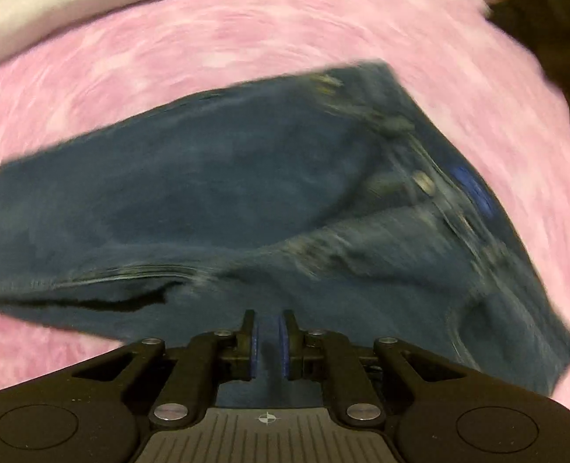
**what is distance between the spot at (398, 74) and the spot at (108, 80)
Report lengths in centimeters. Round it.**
Around 44 centimeters

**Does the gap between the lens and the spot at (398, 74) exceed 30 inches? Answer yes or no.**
No

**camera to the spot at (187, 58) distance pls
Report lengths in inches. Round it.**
Around 17 inches

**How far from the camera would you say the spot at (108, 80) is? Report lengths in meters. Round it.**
Around 0.44 meters

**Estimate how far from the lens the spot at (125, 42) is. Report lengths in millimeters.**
Around 476 millimeters

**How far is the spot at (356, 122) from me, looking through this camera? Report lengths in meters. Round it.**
Around 0.33 meters

